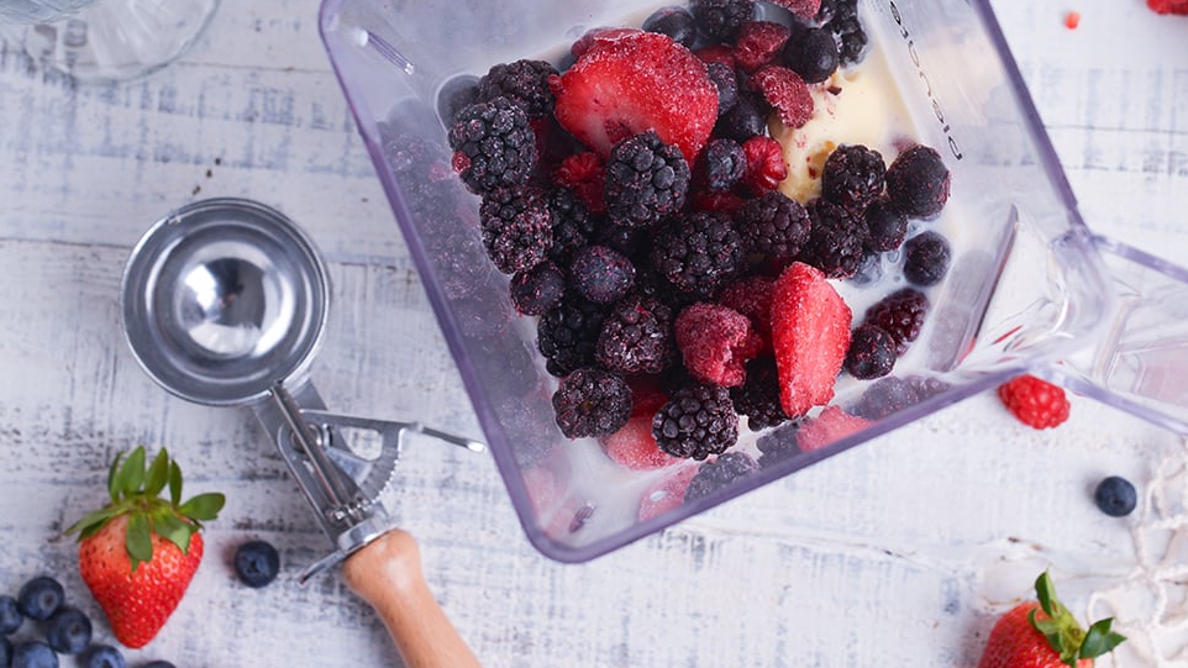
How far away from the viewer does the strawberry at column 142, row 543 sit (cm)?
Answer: Roughly 60.3 cm
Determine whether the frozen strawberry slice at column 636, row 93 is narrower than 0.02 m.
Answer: Nope
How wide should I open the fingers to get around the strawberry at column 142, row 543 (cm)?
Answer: Roughly 3.9 cm
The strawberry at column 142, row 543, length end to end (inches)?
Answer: Roughly 2.3 in
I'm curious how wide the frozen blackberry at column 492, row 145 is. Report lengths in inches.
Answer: Roughly 0.9 in
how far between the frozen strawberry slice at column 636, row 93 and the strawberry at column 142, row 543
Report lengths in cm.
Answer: Roughly 19.7 cm
